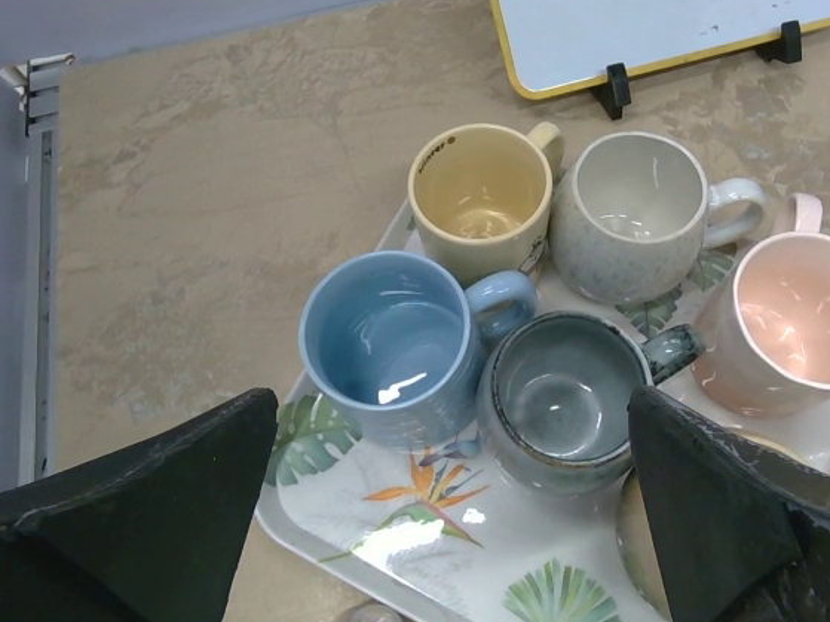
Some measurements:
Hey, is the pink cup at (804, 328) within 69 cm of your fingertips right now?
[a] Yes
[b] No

a

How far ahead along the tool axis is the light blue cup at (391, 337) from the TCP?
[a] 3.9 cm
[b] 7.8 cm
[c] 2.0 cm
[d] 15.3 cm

d

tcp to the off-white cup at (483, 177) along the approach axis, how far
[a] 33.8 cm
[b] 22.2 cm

b

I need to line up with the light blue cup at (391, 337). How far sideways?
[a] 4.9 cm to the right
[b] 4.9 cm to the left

b

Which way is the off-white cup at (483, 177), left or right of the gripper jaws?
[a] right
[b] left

a

